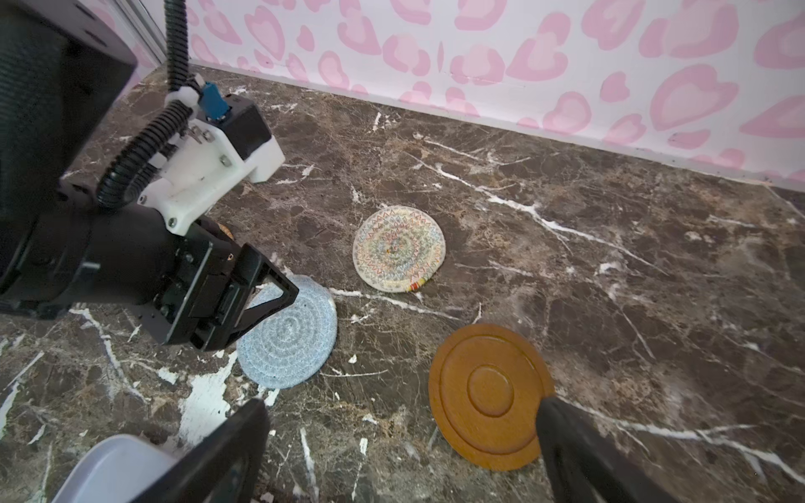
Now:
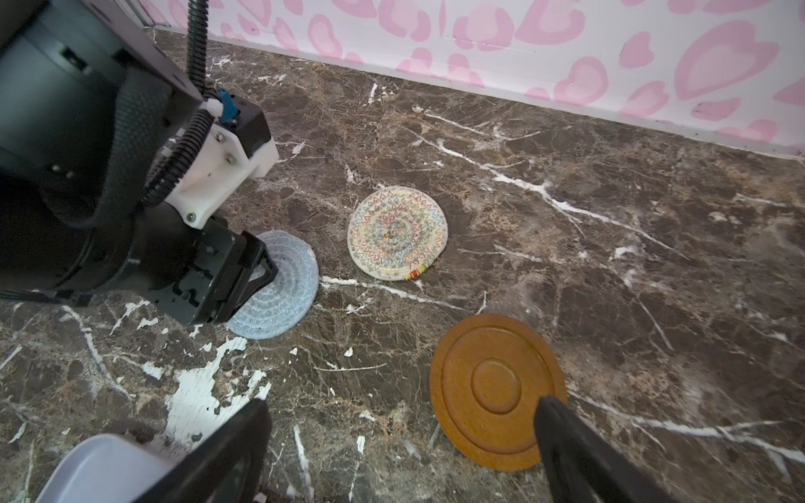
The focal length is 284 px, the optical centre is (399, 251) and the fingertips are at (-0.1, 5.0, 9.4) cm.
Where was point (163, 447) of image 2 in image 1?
[176, 449]
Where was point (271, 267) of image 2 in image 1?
[279, 280]
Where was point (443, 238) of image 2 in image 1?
[441, 253]
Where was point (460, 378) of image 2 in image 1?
[457, 384]
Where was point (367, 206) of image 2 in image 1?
[371, 224]
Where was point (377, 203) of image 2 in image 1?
[380, 221]
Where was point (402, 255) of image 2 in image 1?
[403, 269]
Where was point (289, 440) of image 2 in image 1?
[296, 442]
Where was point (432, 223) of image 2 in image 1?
[431, 239]
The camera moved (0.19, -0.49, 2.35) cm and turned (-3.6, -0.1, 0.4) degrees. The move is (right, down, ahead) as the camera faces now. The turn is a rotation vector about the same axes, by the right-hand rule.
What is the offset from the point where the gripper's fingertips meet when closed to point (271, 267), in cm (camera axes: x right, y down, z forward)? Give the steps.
Same point in image 1: (279, 280)
Lens distortion: small
Corrected for the turn = (279, 280) rotated by (3.6, 0.1, -0.4) degrees = (280, 263)
Shift in x = 280 - 271 = 9 px, too small to triangulate
Estimated depth ≈ 26.5 cm
Right of the camera = (x - centre x) * depth / focal length = (271 - 399) * 26.5 / 284 = -11.9 cm
Down from the camera = (y - centre y) * depth / focal length = (267 - 251) * 26.5 / 284 = 1.5 cm
From the fingertips = (right, down, depth) - fingertips = (-11.9, 1.5, 26.5) - (-0.1, 5.0, 9.4) = (-11.8, -3.5, 17.1) cm
Would closing now pinch that exact spot? no
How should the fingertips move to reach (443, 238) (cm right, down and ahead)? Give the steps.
Same point in image 1: (441, 253)
Lens distortion: small
Corrected for the turn = (441, 253) rotated by (3.6, 0.1, -0.4) degrees = (442, 235)
Shift in y = 235 - 238 = -3 px, too small to triangulate
Estimated depth ≈ 29.2 cm
Right of the camera = (x - centre x) * depth / focal length = (443 - 399) * 29.2 / 284 = 4.5 cm
Down from the camera = (y - centre y) * depth / focal length = (238 - 251) * 29.2 / 284 = -1.3 cm
From the fingertips = (right, down, depth) - fingertips = (4.5, -1.3, 29.2) - (-0.1, 5.0, 9.4) = (4.6, -6.3, 19.8) cm
Would closing now pinch that exact spot? no
